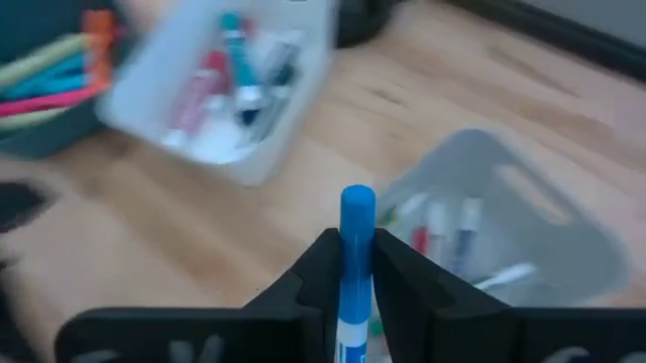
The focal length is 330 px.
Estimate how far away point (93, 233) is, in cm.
31.7
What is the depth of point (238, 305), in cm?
28.5
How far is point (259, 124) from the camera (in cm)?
32.0
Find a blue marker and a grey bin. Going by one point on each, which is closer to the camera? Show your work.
Blue marker: at (355, 227), depth: about 9.5 cm
Grey bin: at (505, 237), depth: about 28.3 cm
Compare the depths: 9.5 < 28.3
Answer: blue marker
